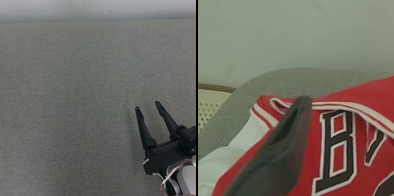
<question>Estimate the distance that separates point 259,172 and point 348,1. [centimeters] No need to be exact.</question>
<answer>40 centimetres</answer>
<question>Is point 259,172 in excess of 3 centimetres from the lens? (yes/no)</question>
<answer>Yes</answer>
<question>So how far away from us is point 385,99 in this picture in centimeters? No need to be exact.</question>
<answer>19 centimetres</answer>
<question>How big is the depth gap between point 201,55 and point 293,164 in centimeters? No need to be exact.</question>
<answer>53 centimetres</answer>
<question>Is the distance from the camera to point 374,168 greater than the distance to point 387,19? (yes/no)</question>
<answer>No</answer>
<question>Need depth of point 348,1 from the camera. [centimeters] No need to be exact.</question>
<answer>43 centimetres</answer>
